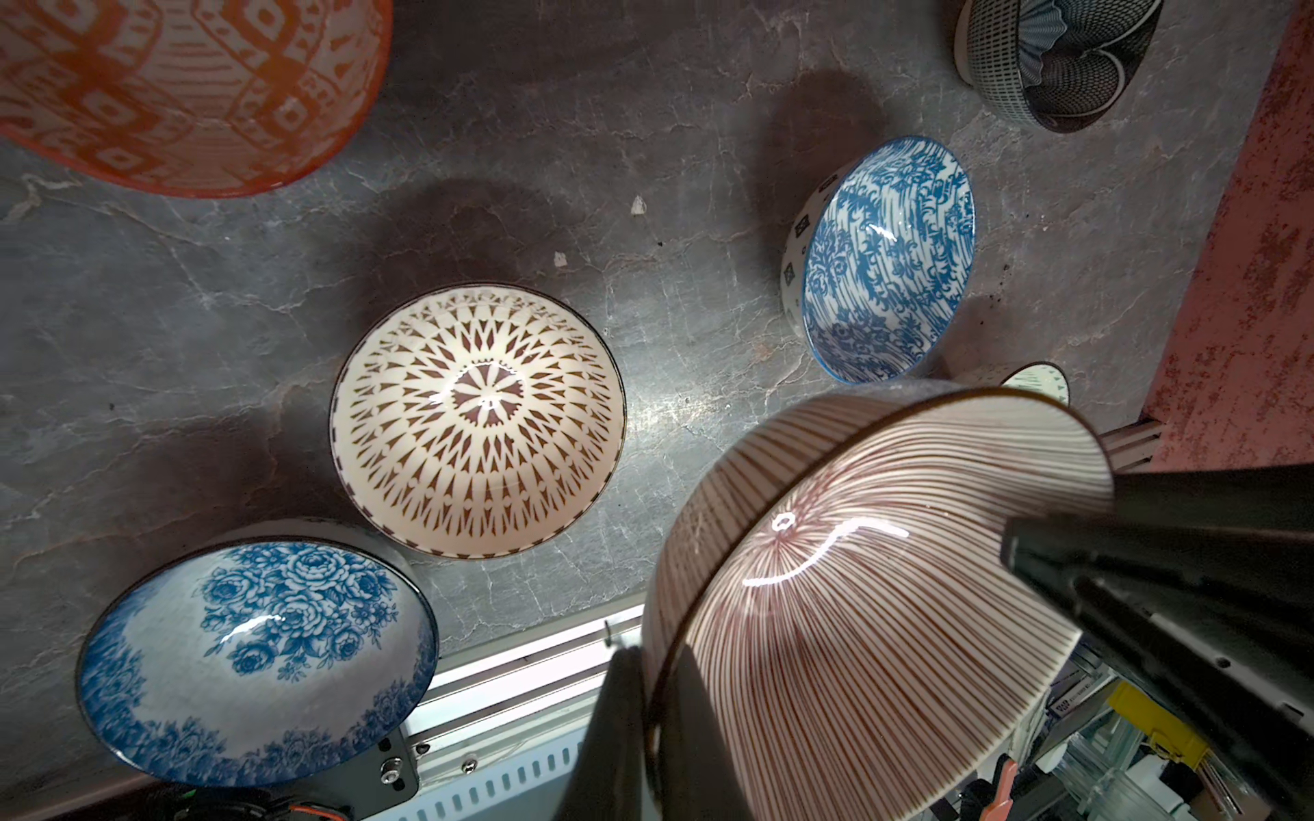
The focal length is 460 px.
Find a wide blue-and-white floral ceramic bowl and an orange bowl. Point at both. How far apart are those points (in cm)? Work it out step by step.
Wide blue-and-white floral ceramic bowl: pixel (262, 659), depth ≈ 22.2 cm
Orange bowl: pixel (185, 98), depth ≈ 15.5 cm
Gap in the image plane ≈ 21.3 cm
Depth gap = 22.2 - 15.5 = 6.7 cm
Straight-line distance = sqrt(gap in the image plane^2 + depth gap^2) = sqrt(21.3^2 + 6.7^2) = 22.3 cm
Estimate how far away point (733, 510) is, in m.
0.08
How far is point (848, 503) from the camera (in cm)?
13.9
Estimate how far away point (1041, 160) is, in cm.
33.6
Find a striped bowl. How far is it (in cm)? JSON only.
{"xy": [878, 654], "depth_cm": 14.0}
